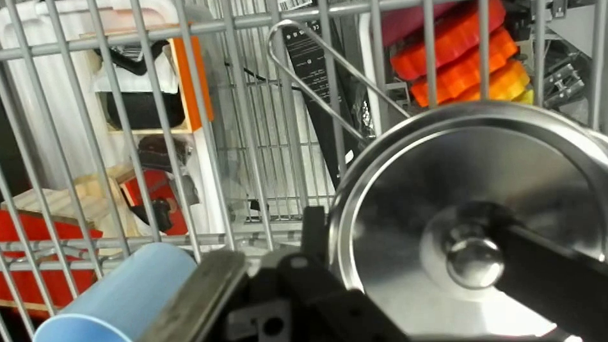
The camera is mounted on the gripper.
Query: What's the 3D distance the lid seen at [466, 172] to pixel [346, 311]?
[1] 13.6 centimetres
[2] 8.9 centimetres
[3] 20.6 centimetres
[4] 5.9 centimetres
Result: [2]
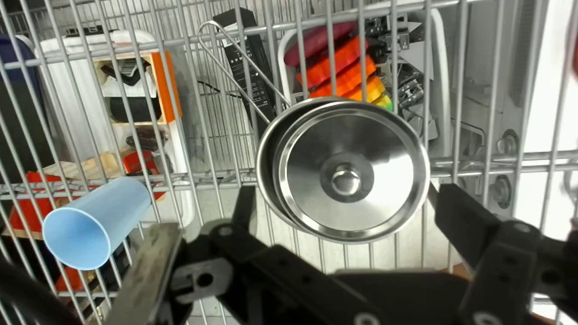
Query: What's the 3D distance pixel [399, 301] to the silver lid seen at [360, 144]?
[1] 14.3 centimetres
[2] 6.6 centimetres
[3] 3.1 centimetres
Result: [1]
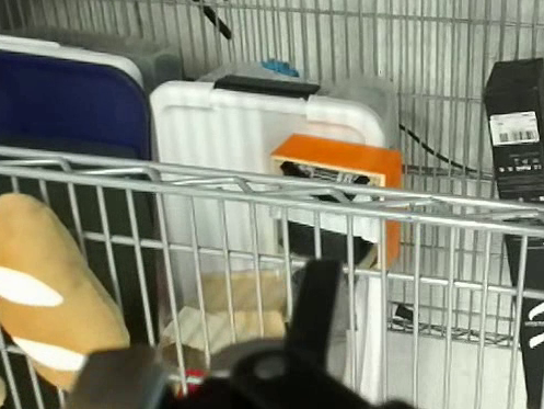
Query: What's the 3D distance pixel [340, 37] to pixel [197, 353]?
[1] 71.4 centimetres
[2] 47.6 centimetres
Result: [2]
